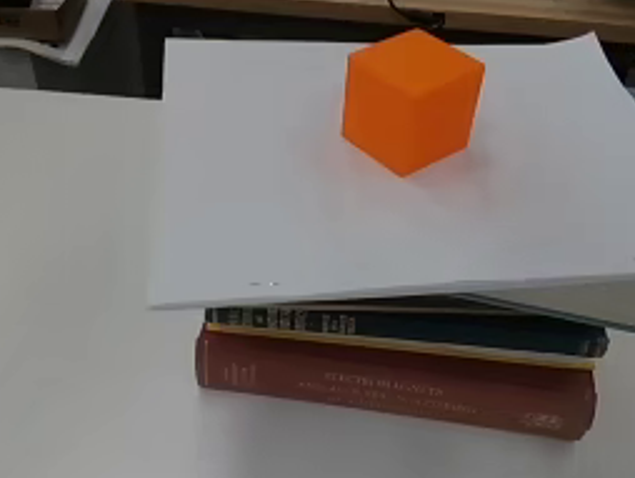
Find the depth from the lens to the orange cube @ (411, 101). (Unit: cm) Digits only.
36.8
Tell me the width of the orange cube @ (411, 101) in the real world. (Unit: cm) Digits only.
6.8
